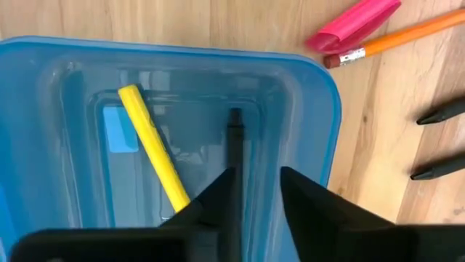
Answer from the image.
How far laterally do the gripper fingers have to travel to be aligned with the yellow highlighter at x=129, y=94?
Looks like 61 mm left.
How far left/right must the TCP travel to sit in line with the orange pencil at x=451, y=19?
My estimate is 116 mm right.
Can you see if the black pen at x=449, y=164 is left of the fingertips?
No.
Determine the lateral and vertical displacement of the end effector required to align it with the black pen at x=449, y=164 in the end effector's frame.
It's 148 mm right and 25 mm down in the gripper's frame.
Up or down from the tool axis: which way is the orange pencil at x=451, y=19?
Move the gripper up.
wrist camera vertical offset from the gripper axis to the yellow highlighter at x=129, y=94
34 mm up in the tool frame.
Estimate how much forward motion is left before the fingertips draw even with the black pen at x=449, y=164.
58 mm.
